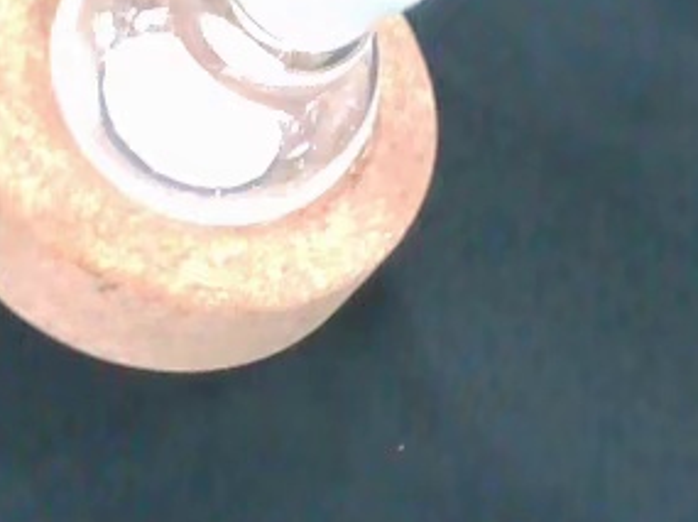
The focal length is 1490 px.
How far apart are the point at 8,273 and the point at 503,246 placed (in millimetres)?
95

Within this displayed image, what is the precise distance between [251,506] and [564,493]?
60 millimetres

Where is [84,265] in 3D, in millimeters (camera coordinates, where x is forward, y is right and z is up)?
(224, -38, -1)

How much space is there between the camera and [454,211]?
0.285 m

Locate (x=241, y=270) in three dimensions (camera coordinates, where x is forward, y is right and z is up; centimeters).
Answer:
(23.1, -1.6, -0.2)

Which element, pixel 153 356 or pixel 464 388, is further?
pixel 464 388

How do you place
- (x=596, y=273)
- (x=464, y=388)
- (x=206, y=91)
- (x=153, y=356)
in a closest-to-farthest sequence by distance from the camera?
(x=206, y=91) < (x=153, y=356) < (x=464, y=388) < (x=596, y=273)

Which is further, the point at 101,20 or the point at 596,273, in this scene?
the point at 596,273

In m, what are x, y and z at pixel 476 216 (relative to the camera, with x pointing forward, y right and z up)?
(0.287, 0.024, 0.009)

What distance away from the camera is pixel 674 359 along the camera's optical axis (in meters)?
0.292

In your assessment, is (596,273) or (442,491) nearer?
(442,491)

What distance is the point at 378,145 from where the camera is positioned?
0.815 feet

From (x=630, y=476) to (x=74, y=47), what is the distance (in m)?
0.127

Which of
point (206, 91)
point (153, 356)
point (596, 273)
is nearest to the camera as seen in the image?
point (206, 91)

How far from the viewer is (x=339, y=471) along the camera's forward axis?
10.12 inches

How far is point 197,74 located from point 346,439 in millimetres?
72

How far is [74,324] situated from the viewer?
0.787ft

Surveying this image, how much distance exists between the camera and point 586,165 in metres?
0.302

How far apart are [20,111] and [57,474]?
0.056 m

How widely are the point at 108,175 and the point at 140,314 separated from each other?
0.071 ft

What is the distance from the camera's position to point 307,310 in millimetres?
240

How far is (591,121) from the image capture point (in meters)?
0.307

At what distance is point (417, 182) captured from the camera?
249mm
